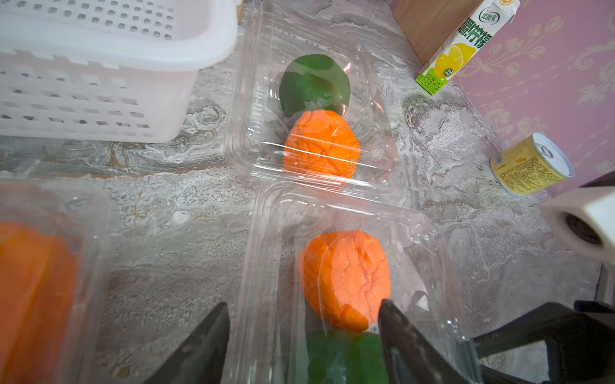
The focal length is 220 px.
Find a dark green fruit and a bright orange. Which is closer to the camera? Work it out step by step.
Dark green fruit: at (315, 84), depth ≈ 20.0 cm
Bright orange: at (342, 259), depth ≈ 13.9 cm
Depths: 13.9 < 20.0
Answer: bright orange
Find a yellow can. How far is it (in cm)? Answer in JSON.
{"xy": [532, 165], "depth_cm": 31.5}
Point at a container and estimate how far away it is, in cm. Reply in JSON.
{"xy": [282, 35], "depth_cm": 31.2}
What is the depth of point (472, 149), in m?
0.369
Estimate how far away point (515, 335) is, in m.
0.139
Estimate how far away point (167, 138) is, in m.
0.167
